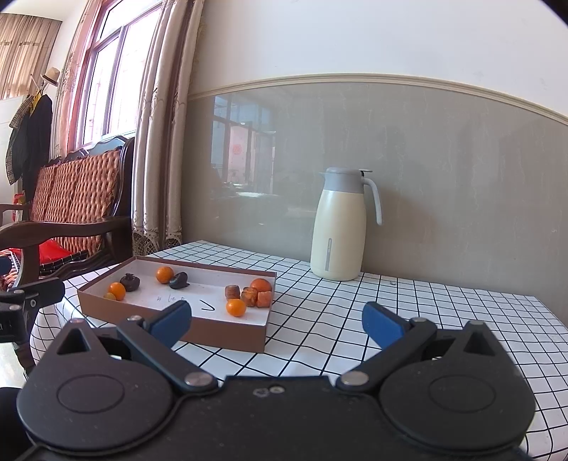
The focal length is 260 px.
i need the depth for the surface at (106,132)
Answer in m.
I'd say 1.357m.
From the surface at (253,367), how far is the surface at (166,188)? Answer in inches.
Roughly 30.4in.
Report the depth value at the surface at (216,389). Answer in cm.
Roughly 5.3cm from the viewpoint.
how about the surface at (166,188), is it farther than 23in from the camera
Yes
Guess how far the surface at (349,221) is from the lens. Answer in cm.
Approximately 61.5cm.
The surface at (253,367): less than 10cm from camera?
No
